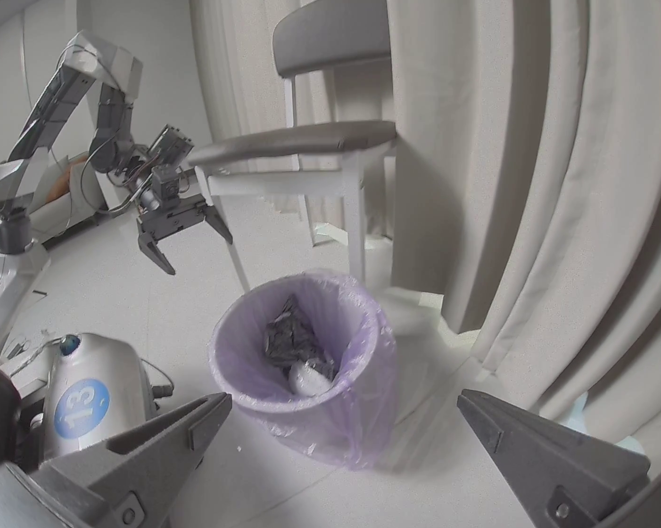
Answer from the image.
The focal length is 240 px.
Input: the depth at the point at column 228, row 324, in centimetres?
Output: Its depth is about 34.7 cm.
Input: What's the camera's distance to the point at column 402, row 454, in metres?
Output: About 0.346 m from the camera.
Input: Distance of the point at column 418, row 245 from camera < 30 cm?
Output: no
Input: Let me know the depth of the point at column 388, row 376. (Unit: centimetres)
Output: I'd say 28.1 cm.
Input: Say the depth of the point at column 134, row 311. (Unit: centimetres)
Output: Estimated at 74.8 cm.
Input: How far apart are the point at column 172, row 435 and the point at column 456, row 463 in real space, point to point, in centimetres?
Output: They're about 47.0 cm apart.
